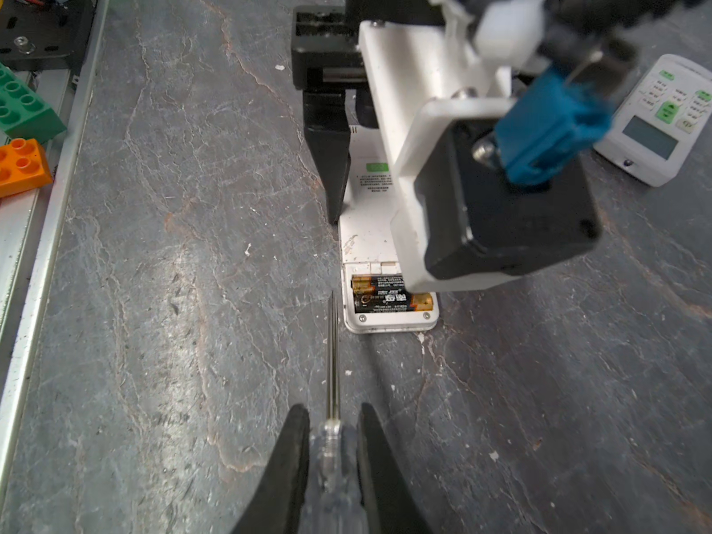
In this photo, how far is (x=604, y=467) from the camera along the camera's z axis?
6.74 inches

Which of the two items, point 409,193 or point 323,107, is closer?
point 409,193

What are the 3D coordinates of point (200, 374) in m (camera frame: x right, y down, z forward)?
(-0.086, 0.055, 0.159)

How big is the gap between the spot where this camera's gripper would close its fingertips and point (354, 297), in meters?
0.08

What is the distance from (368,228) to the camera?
0.610ft

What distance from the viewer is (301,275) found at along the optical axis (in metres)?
0.19

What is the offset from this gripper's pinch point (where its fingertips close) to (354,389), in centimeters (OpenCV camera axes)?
(0.7, 1.6, 7.2)

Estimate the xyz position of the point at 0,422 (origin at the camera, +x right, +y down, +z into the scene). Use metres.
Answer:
(-0.180, 0.074, 0.140)

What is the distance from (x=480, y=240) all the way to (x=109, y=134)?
0.27 m

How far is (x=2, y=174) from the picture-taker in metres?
0.17

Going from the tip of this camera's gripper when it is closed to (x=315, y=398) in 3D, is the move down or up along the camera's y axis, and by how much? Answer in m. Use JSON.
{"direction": "down", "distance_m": 0.020}

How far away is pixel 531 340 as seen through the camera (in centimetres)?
19.1

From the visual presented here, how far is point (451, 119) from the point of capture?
0.249 feet

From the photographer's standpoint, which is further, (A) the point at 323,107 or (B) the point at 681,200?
(B) the point at 681,200

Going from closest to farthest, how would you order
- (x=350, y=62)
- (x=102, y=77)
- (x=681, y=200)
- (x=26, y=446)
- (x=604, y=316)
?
(x=350, y=62)
(x=26, y=446)
(x=604, y=316)
(x=102, y=77)
(x=681, y=200)

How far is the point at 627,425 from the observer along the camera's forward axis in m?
0.18

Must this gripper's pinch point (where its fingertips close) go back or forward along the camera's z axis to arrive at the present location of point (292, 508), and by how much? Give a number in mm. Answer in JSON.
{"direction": "back", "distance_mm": 38}

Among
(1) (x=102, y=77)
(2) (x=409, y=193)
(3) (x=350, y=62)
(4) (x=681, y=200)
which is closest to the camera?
(2) (x=409, y=193)

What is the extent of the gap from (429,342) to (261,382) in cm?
9.8

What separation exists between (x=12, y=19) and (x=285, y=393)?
0.38 m

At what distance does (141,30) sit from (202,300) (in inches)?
10.12

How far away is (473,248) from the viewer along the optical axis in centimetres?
6.8

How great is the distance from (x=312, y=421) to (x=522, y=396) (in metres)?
0.12

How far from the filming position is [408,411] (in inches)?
6.57

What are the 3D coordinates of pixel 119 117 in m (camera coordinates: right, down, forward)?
(-0.184, -0.108, 0.214)

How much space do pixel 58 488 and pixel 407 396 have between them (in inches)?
6.88

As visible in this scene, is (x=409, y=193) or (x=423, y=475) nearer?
(x=409, y=193)
